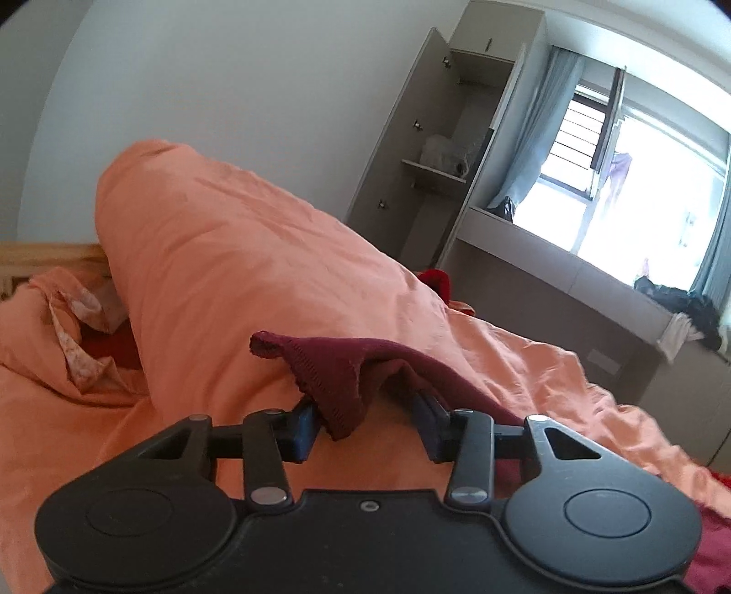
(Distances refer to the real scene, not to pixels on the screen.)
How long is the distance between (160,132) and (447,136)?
1.972 metres

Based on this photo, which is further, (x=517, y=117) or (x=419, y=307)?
(x=517, y=117)

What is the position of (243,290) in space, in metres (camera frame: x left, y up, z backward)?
(0.097, 0.019, -0.242)

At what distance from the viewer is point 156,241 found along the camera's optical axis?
0.933 feet

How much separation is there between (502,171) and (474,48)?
884 millimetres

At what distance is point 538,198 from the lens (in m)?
2.212

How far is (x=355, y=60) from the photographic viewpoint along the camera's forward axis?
1.313m

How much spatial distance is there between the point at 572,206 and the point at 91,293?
2.655 meters

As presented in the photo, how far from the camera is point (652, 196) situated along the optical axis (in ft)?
6.117

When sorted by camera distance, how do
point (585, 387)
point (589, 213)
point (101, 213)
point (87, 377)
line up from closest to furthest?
point (87, 377), point (101, 213), point (585, 387), point (589, 213)

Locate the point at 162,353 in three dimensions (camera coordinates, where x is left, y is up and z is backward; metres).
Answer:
(0.169, -0.030, -0.236)

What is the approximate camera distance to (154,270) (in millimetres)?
267

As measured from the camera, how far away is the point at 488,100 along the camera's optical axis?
2.066 meters

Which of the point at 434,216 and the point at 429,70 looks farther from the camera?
the point at 434,216

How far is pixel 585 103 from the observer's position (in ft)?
6.179

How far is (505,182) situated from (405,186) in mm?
675

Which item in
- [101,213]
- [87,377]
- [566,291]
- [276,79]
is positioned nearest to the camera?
[87,377]

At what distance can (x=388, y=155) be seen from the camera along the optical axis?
1.886 m

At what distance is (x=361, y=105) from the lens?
1.522 metres

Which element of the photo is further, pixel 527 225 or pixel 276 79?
pixel 527 225

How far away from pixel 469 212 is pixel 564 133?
1.227m

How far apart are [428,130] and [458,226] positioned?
79.4cm

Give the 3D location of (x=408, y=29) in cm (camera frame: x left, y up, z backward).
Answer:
(-20.0, 159.8, -139.5)
